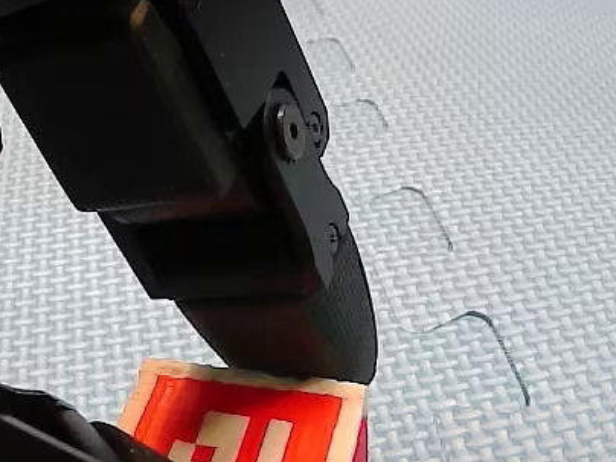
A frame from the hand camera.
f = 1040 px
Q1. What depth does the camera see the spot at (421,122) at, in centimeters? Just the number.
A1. 30

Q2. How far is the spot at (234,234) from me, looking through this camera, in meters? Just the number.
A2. 0.13

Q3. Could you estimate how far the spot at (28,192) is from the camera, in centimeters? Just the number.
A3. 27

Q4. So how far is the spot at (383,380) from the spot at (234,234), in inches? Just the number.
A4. 3

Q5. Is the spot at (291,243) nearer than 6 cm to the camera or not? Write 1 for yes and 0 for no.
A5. 0

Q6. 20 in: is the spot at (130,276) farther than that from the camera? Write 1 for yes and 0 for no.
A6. 0

